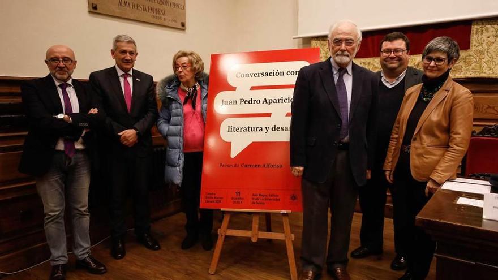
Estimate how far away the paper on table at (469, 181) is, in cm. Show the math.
Endpoints: (450, 179), (490, 184)
True size ≈ 19.9 cm
Size in pixels = √((490 - 450)² + (184 - 179)²) = 40 px
Focal length ≈ 320 px
Distance = focal length · true size / size in pixels = 320 · 19.9 / 40 = 159.2 cm
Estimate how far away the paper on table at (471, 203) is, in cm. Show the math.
Endpoints: (457, 200), (483, 204)
True size ≈ 9.9 cm
Size in pixels = √((483 - 457)² + (204 - 200)²) = 26 px
Distance = focal length · true size / size in pixels = 320 · 9.9 / 26 = 121.8 cm
